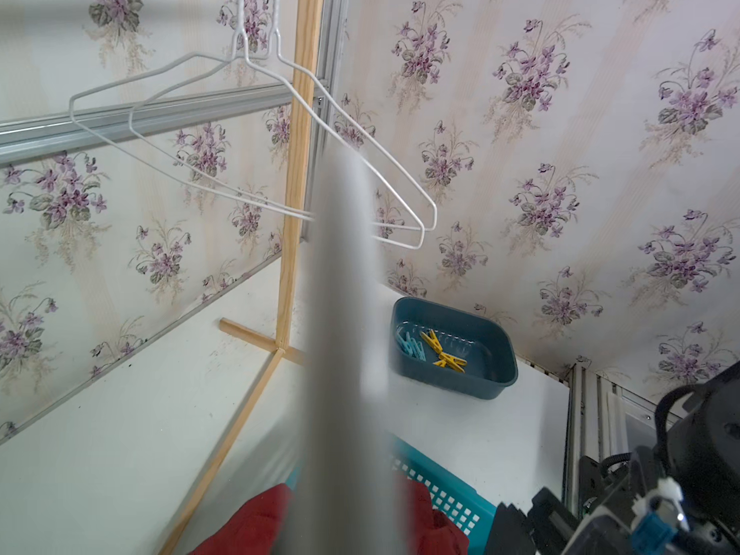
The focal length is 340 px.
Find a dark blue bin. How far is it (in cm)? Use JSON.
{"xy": [472, 337], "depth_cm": 74.0}
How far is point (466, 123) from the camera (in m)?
0.688
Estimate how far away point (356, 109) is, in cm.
80.7
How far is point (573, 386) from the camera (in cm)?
70.6
